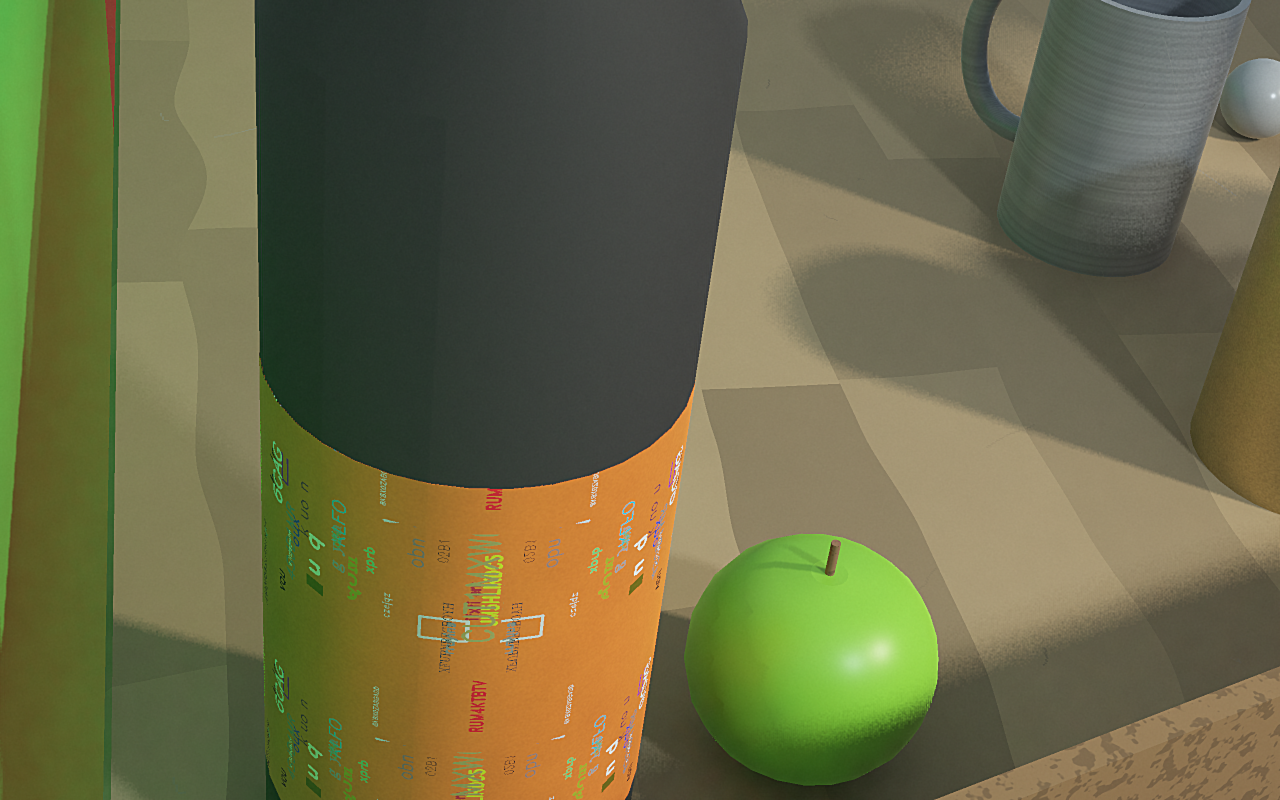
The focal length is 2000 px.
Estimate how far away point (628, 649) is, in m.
0.423
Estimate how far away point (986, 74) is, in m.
0.770
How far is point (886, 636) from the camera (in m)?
0.497
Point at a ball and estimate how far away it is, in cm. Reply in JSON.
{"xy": [1253, 99], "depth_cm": 81.5}
